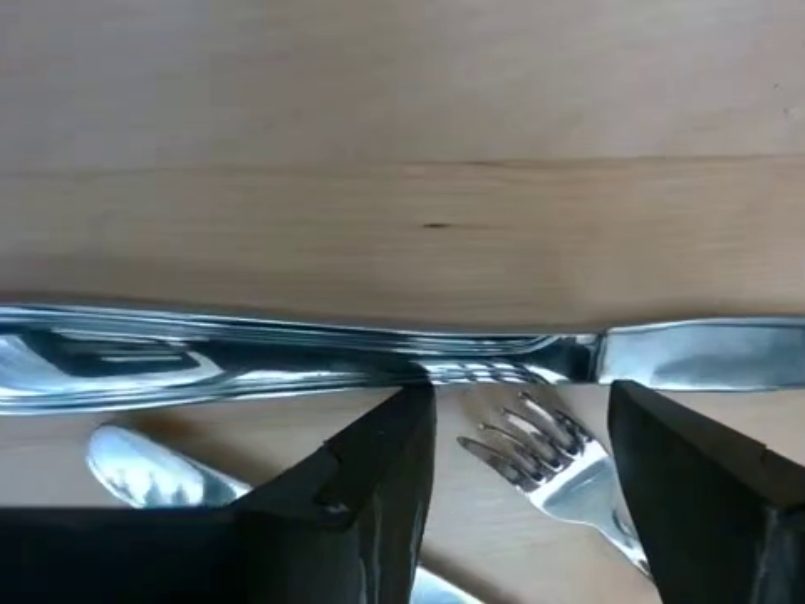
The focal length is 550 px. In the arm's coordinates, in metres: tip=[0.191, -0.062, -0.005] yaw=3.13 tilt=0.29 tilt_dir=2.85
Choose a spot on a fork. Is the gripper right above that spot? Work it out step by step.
Fork: pixel (544, 462)
Where the gripper would land: (500, 393)
Gap right in the picture ~ 0.010 m
Gap up in the picture ~ -0.020 m
Picture right, in the arm's axes = (cos(yaw), sin(yaw)) = (cos(3.13), sin(3.13)) = (-1.000, 0.012)
Picture up, in the arm's axes = (-sin(yaw), cos(yaw)) = (-0.012, -1.000)
Move = gap right * picture right + gap up * picture up = 0.010 * (-1.000, 0.012) + (-0.020) * (-0.012, -1.000) = (-0.010, 0.020) m
Goal = tip + move = (0.191, -0.062) + (-0.010, 0.020) = (0.181, -0.042) m
Length of the move = sqrt((-0.010)**2 + 0.020**2) = 0.022 m
Lined up (within 0.02 m)? 0.022 >= 0.02, so no
